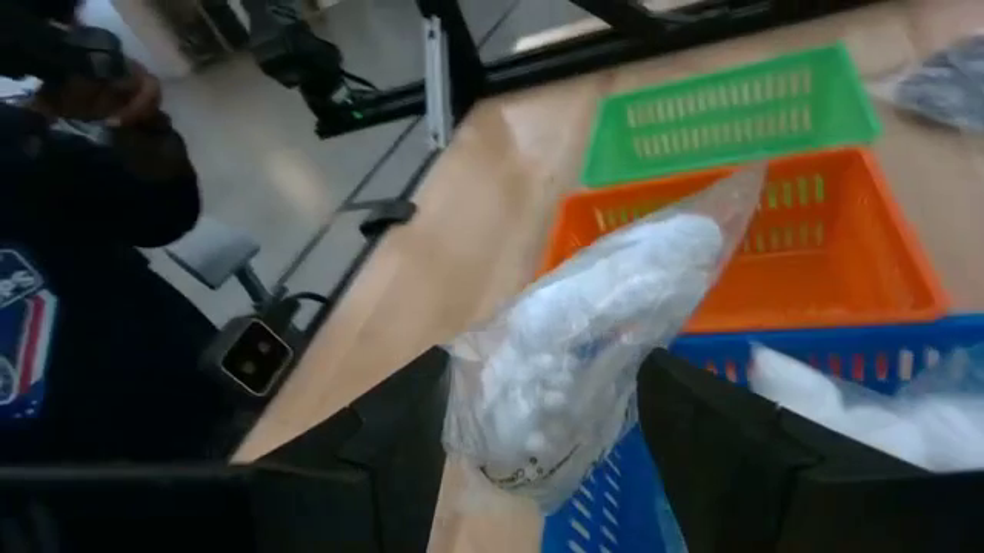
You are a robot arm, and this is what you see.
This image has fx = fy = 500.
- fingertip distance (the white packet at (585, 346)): 0.014 metres
